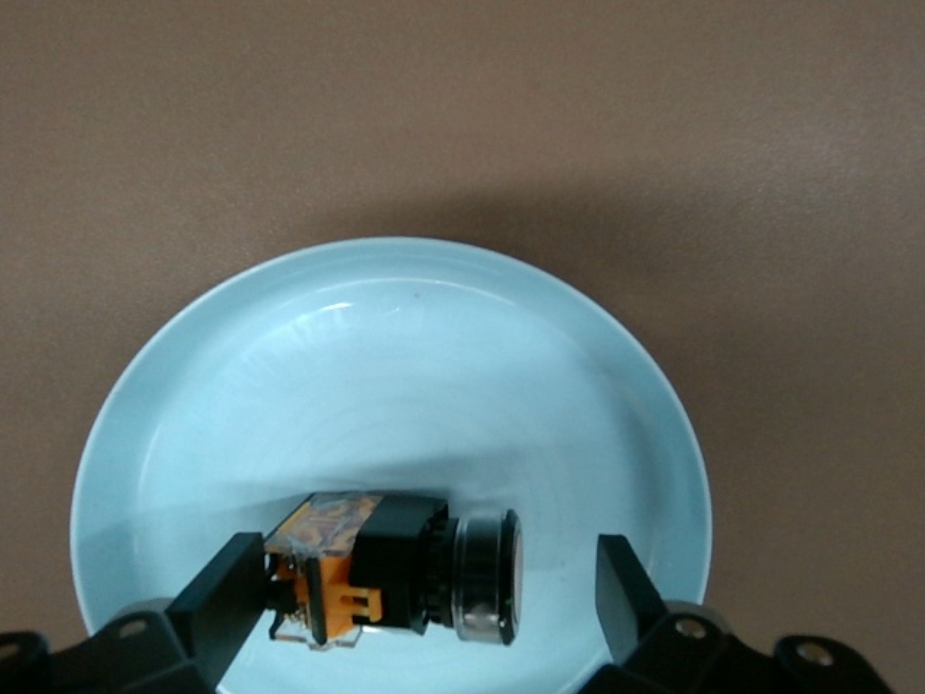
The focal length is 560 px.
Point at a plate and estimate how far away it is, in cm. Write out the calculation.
Location: (419, 365)
Edge pixels: (80, 466), (703, 466)
Span in pixels = 703 − 80 = 623 px
Actual span ≈ 17.4 cm
Distance from the camera = focal length × actual span / span in pixels = 560 × 17.4 / 623 = 15.6 cm
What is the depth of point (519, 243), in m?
0.167
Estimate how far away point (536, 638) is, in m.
0.182
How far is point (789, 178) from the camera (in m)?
0.168
